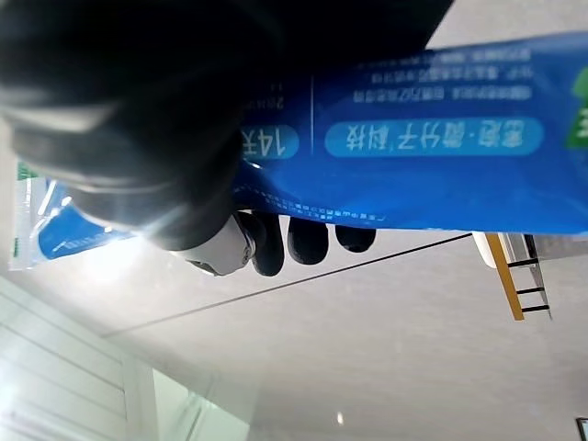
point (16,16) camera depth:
41 millimeters
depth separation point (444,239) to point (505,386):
259 millimeters
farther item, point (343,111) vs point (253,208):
Point (253,208)
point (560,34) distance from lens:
71 millimeters
